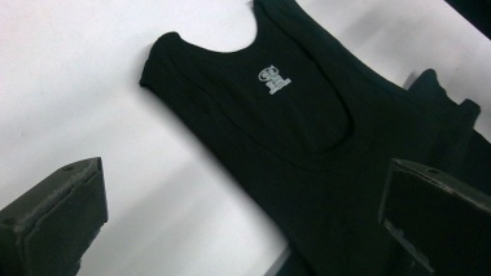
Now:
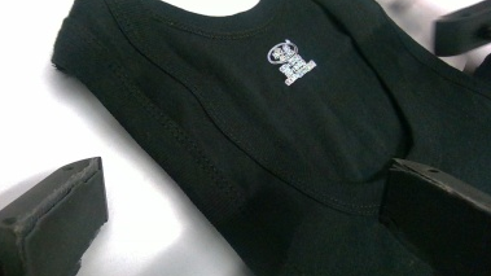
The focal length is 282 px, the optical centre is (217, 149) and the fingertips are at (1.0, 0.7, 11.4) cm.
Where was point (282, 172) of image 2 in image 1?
[265, 143]
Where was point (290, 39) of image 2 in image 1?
[274, 65]
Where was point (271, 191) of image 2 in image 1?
[259, 153]
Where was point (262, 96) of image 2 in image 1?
[255, 101]
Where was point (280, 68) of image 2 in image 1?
[266, 83]
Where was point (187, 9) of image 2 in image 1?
[209, 49]
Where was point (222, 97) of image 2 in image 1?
[230, 101]
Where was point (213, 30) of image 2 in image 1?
[225, 61]
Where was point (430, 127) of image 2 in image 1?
[368, 121]
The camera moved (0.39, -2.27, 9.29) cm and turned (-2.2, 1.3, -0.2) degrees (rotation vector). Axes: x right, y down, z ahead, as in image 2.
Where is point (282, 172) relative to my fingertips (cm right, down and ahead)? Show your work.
Match in image 1: (265, 143)
Lens distortion: small
With the camera's turn undone = (265, 143) rotated by (2.2, -1.3, 0.2) degrees = (259, 132)
Parallax in y = 132 − 172 = -40 px
Pixels from centre = 132 − 149 = -17 px
Depth = (focal length × move down − pixels from centre × move ahead) / parallax = (282 × (-2.27) − (-17) × 9.29) / (-40) = (-640.14 − (-157.93)) / (-40) = -482.21 / (-40) = 12.1 cm
Right of the camera = (x − centre x) × depth / focal length = (282 − 217) × 12.1 / 282 = 2.8 cm
Down from the camera = (y − centre y) × depth / focal length = (172 − 149) × 12.1 / 282 = 1.0 cm
From the fingertips = (right, down, depth) − fingertips = (2.8, 1.0, 12.1) − (1.0, 0.7, 11.4) = (1.8, 0.3, 0.7) cm
If I closed now, would that point be between the fingertips? maybe
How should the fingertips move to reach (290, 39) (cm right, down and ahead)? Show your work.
Match in image 1: (274, 65)
Lens distortion: small
With the camera's turn undone = (274, 65) rotated by (2.2, -1.3, 0.2) degrees = (268, 54)
Parallax in x = 268 − 290 = -22 px
Pixels from centre = 268 − 217 = 51 px
Depth = (focal length × move right − pixels from centre × move ahead) / parallax = (282 × 0.39 − 51 × 9.29) / (-22) = (109.98 − 473.79) / (-22) = -363.81 / (-22) = 16.5 cm
Right of the camera = (x − centre x) × depth / focal length = (290 − 217) × 16.5 / 282 = 4.3 cm
Down from the camera = (y − centre y) × depth / focal length = (39 − 149) × 16.5 / 282 = -6.4 cm
From the fingertips = (right, down, depth) − fingertips = (4.3, -6.4, 16.5) − (1.0, 0.7, 11.4) = (3.3, -7.1, 5.1) cm
If I closed now, would that point be between the fingertips? no
